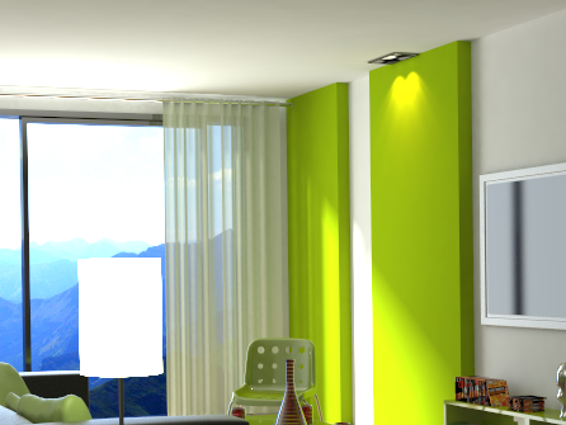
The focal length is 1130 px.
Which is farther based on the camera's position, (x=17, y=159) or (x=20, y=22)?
(x=17, y=159)

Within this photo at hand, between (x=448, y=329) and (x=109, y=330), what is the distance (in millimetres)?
4058

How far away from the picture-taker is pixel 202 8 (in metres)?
6.22

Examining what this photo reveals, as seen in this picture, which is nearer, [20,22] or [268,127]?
[20,22]

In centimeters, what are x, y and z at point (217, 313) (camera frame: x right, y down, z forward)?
(-53, 82, 910)

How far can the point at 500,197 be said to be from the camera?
704 cm

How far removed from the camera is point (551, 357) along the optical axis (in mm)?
6626

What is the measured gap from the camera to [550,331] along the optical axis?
6.64m

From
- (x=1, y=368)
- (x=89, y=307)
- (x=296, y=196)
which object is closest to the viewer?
(x=89, y=307)

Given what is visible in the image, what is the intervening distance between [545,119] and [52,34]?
2929mm

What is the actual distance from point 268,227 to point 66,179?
6252mm

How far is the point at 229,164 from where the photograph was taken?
30.2 feet

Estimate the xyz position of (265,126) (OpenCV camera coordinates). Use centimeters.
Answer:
(-15, -71, 936)

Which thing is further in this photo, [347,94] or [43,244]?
[43,244]

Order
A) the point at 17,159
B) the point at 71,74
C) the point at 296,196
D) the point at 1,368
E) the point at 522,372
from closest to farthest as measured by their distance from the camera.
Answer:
the point at 1,368
the point at 522,372
the point at 71,74
the point at 296,196
the point at 17,159

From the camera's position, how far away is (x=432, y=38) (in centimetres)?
728

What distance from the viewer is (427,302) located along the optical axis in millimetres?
7616

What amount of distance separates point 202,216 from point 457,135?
254 centimetres

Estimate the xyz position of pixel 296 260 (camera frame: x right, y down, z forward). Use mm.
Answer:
(107, 402, 9397)

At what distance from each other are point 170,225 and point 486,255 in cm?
282

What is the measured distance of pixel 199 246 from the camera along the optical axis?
9088 millimetres

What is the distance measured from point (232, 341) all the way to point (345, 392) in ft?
3.42

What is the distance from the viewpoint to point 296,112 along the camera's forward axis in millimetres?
9425
